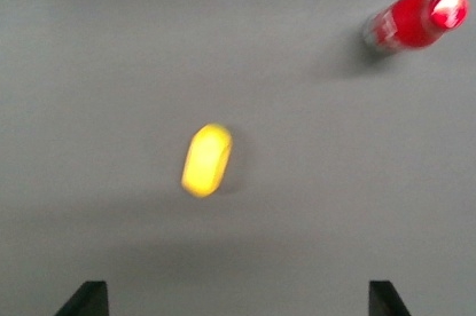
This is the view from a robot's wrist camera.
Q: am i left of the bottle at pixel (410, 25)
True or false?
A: true
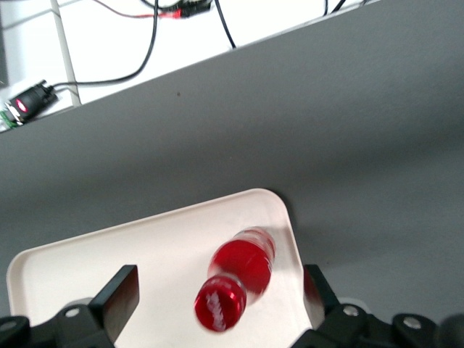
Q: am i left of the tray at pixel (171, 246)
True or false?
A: false
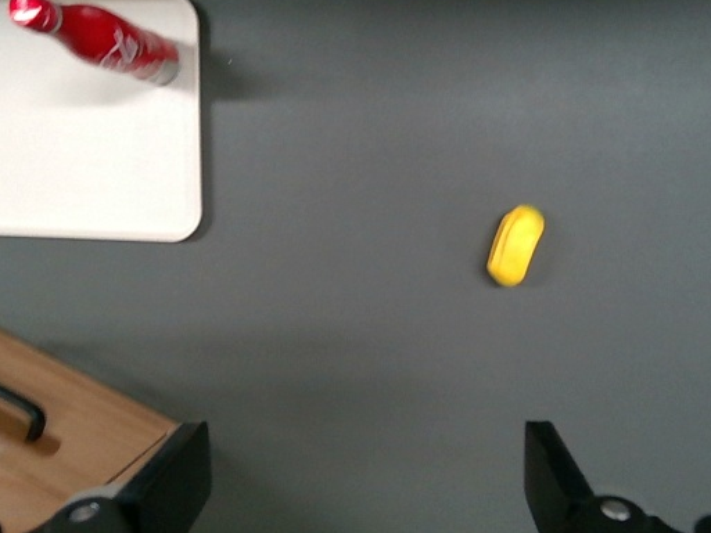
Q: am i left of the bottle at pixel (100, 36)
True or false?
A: false
